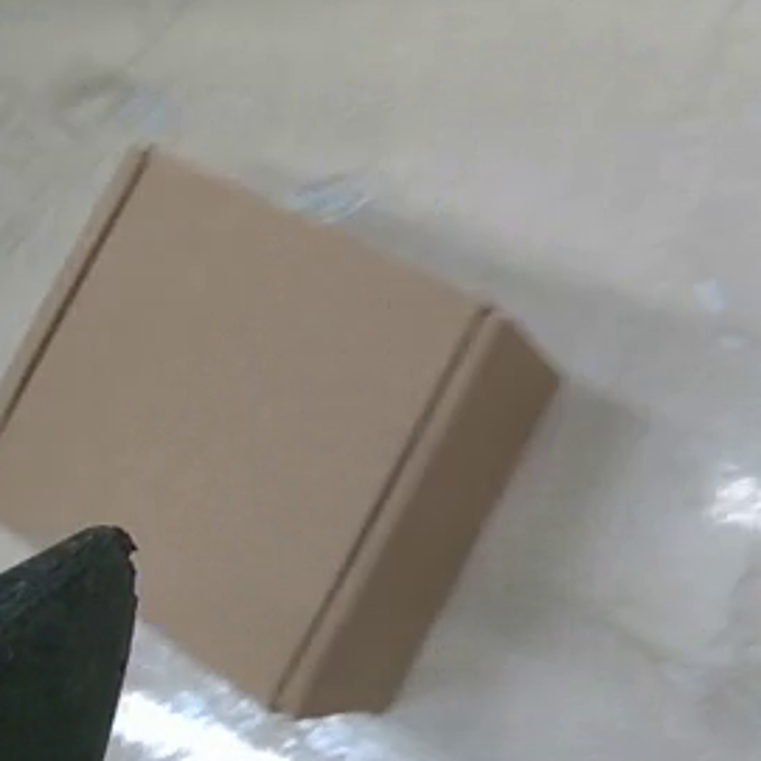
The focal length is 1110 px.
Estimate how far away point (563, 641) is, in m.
0.284
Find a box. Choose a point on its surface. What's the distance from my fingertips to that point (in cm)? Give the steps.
Where the fingertips would meet: at (447, 549), depth: about 14.9 cm
Box: at (240, 386), depth: about 25.8 cm
Forward = object depth - fingertip depth = 25.8 - 14.9 = 10.9 cm
Right of the fingertips: about -4.9 cm
Down from the fingertips: about -2.5 cm
Straight-line distance = sqrt(forward^2 + right^2 + down^2) = sqrt(10.9^2 + (-4.9)^2 + (-2.5)^2) = 12.2 cm
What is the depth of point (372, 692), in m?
0.278
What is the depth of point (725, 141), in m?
0.297
